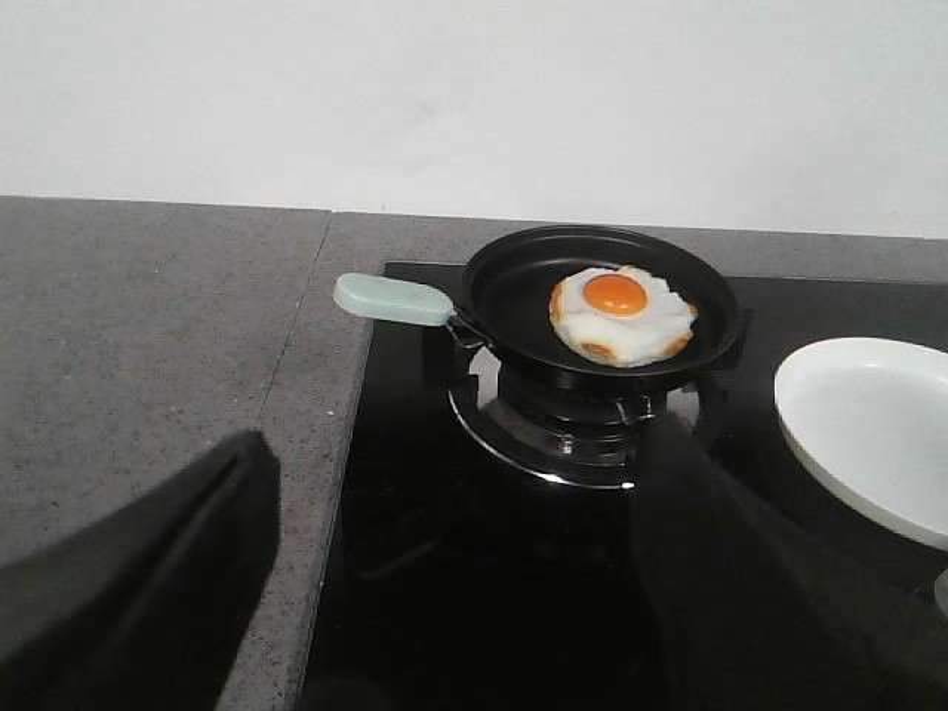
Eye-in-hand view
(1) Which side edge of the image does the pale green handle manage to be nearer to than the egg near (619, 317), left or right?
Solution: left
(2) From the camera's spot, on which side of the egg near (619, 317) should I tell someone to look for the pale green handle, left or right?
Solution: left
